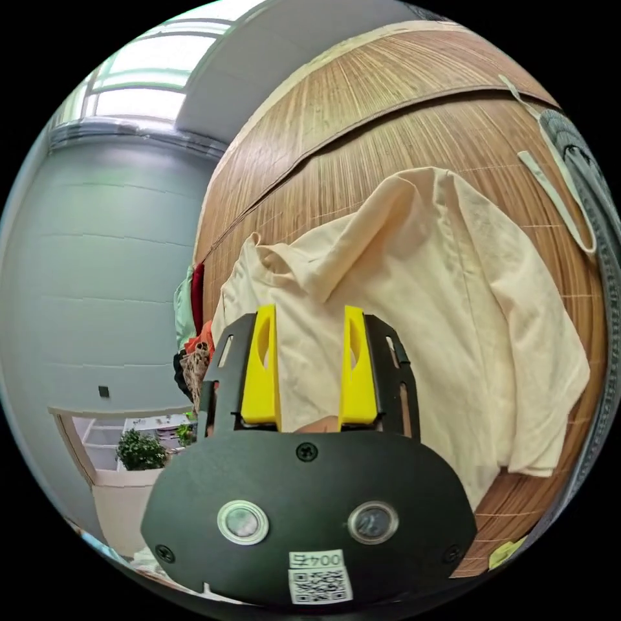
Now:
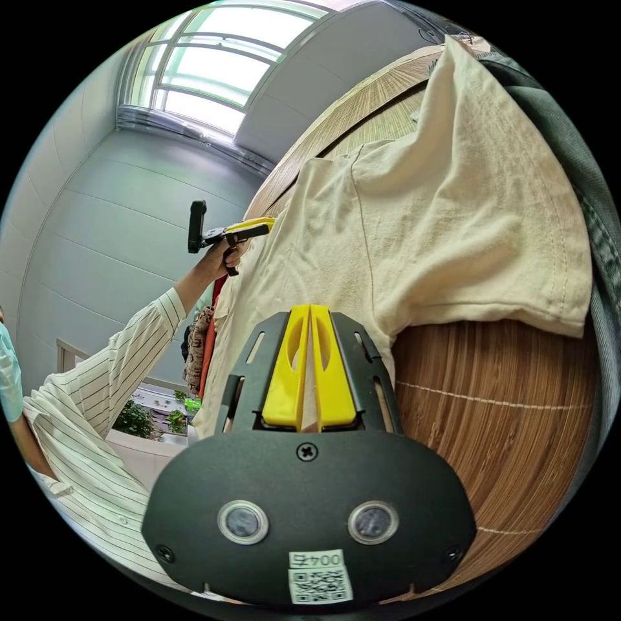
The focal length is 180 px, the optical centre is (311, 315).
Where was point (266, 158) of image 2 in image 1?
[214, 138]
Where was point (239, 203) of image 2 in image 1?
[188, 192]
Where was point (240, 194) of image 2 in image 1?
[188, 182]
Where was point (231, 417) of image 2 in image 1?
on the gripper
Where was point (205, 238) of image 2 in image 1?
moved
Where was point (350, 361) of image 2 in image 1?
moved
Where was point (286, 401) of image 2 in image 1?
moved
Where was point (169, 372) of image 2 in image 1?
[164, 399]
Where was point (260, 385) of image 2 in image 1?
moved
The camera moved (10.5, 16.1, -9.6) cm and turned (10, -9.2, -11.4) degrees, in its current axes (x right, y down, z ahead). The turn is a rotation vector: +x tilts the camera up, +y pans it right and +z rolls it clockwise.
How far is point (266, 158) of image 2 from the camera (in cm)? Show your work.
Match in image 1: (214, 138)
Lens distortion: too large to triangulate
Estimated depth ~ 171.1 cm
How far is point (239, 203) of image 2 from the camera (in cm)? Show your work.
Match in image 1: (188, 192)
Lens distortion: too large to triangulate
Estimated depth ~ 185.9 cm
